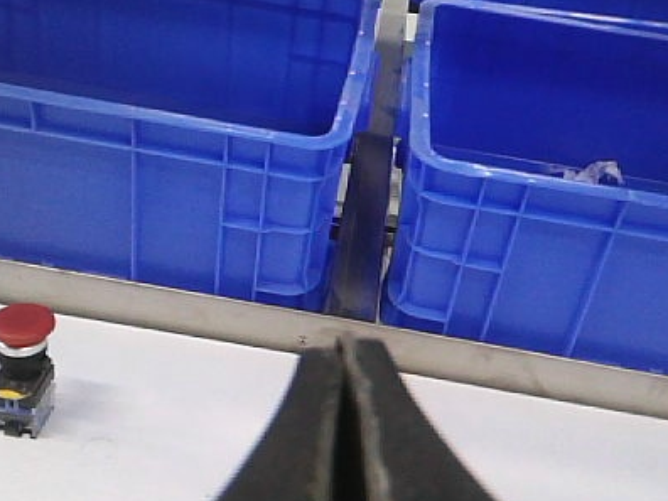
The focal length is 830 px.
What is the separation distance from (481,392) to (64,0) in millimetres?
551

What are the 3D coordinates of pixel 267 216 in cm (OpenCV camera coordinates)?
(-4.7, -2.4, 58.2)

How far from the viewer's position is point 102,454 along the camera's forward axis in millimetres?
521

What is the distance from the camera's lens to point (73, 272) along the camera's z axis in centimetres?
62.6

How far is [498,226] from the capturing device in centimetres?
56.1

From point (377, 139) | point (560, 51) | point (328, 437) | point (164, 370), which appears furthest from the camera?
point (377, 139)

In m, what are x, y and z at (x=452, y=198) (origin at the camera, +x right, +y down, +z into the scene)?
(0.079, -0.035, 0.551)

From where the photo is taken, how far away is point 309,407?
3.76 inches

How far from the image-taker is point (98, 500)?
490mm

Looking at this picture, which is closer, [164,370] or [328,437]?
[328,437]

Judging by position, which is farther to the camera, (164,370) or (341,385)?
(164,370)

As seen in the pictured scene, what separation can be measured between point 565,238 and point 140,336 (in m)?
0.314

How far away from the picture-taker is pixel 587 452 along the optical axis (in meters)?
0.585

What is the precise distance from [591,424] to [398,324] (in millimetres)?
152

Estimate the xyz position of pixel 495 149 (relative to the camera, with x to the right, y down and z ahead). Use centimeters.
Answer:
(16.6, -10.5, 85.3)

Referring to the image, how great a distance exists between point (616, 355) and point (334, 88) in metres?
0.383

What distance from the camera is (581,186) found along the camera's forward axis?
53.8 cm

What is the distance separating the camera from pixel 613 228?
21.59 inches

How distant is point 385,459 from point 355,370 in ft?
0.068

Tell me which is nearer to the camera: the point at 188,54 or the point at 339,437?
the point at 339,437

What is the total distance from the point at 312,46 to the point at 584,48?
26.1cm

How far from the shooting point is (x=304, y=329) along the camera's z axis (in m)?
0.624

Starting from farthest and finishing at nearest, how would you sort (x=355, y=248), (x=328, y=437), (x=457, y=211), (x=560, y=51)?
(x=560, y=51)
(x=355, y=248)
(x=457, y=211)
(x=328, y=437)
